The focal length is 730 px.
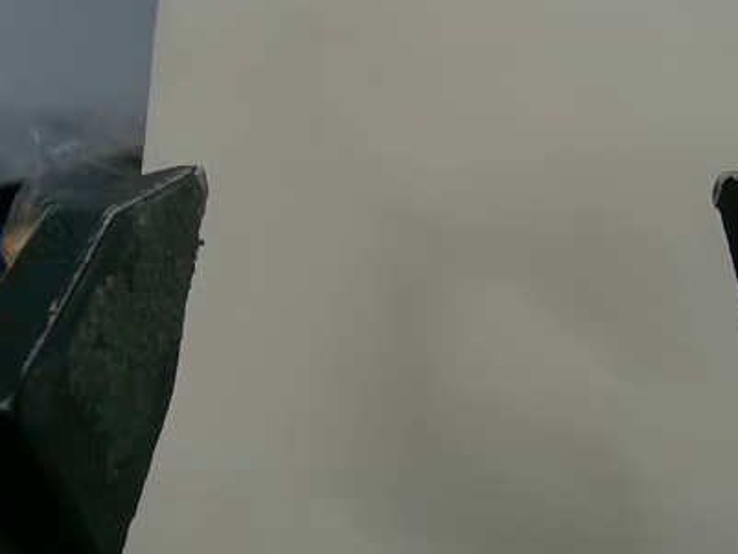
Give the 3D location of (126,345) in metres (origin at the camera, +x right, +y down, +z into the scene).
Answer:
(-0.024, 0.007, 0.073)

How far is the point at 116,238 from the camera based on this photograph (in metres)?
0.072

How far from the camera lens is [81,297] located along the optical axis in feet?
0.211

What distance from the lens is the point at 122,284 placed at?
0.236 ft

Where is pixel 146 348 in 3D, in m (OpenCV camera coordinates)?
(-0.023, 0.007, 0.077)

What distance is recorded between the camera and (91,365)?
0.066 metres

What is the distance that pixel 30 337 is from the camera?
0.060m

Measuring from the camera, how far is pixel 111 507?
7.0 cm

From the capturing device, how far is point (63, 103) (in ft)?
2.861

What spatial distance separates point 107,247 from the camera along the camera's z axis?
0.229 ft

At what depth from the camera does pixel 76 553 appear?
6.6 centimetres
